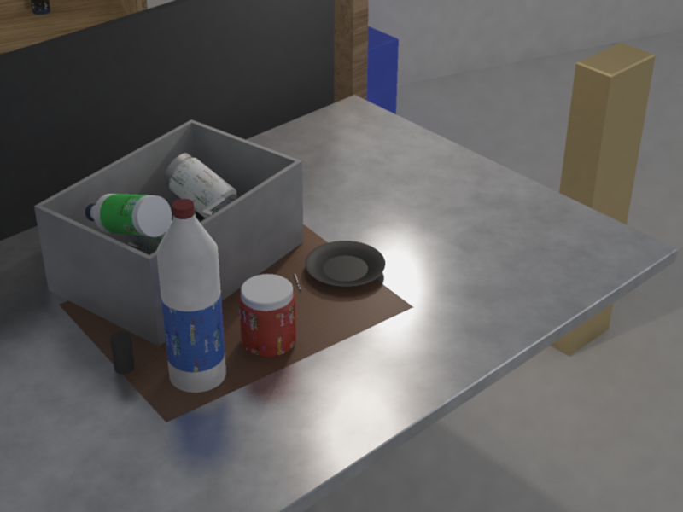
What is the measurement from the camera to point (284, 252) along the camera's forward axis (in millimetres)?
2060

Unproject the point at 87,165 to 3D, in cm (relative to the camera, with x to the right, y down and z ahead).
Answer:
(-50.2, -18.0, 226.7)

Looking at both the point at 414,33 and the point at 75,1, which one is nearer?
the point at 75,1

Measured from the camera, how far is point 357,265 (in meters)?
2.03

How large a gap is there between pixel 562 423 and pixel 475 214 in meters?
1.03

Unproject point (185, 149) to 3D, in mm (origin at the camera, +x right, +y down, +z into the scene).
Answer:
(-290, -198, 2135)

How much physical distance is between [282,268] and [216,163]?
0.25 meters

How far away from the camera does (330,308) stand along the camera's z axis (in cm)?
193.3

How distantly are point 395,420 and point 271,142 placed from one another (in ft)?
2.91

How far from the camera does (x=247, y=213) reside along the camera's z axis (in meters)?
1.92

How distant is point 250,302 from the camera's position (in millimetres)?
1771

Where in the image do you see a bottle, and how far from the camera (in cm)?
(131,214), 180.2 cm

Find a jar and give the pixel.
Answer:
(197, 183)

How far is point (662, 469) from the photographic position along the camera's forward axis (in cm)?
287.6

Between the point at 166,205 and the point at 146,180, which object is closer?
the point at 166,205

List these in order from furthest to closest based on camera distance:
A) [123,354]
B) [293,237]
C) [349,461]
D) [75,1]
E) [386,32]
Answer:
[386,32]
[75,1]
[293,237]
[123,354]
[349,461]

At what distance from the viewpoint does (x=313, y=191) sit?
225.0 cm

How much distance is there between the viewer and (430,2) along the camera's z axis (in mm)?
4546

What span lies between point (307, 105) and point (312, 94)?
0.03 metres
